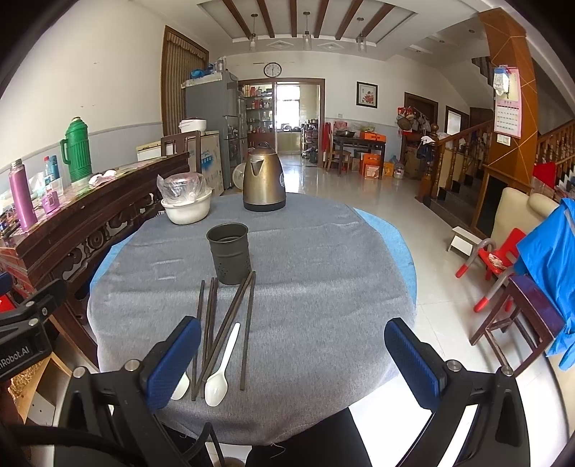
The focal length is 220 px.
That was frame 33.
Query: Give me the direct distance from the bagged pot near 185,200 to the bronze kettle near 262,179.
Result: 26.2 centimeters
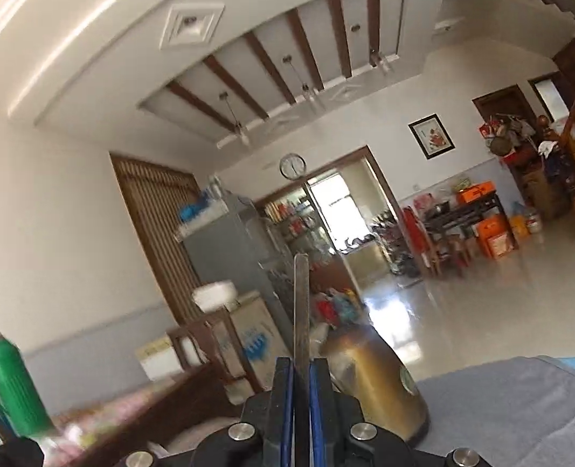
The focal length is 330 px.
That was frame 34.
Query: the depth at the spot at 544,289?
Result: 189.8 centimeters
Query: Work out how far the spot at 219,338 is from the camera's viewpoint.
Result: 159.4 centimeters
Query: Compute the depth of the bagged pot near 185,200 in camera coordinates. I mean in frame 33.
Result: 61.9 centimeters
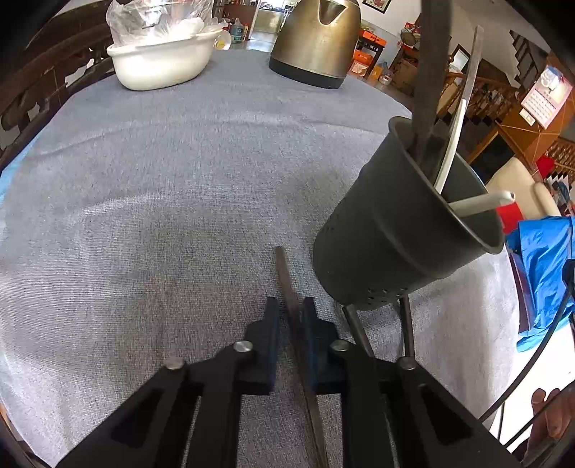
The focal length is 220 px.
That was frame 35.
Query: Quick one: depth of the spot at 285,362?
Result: 12.0 centimeters
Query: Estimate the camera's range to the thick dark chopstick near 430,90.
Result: 5.6 centimeters
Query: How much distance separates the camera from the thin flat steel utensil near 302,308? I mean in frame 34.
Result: 13.0 centimeters
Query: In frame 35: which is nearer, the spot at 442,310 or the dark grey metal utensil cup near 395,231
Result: the dark grey metal utensil cup near 395,231
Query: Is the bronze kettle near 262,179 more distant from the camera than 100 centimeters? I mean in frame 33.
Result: no
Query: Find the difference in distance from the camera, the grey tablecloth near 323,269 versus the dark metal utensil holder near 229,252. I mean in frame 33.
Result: 8.5 centimeters
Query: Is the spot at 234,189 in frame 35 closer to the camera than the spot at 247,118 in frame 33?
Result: yes
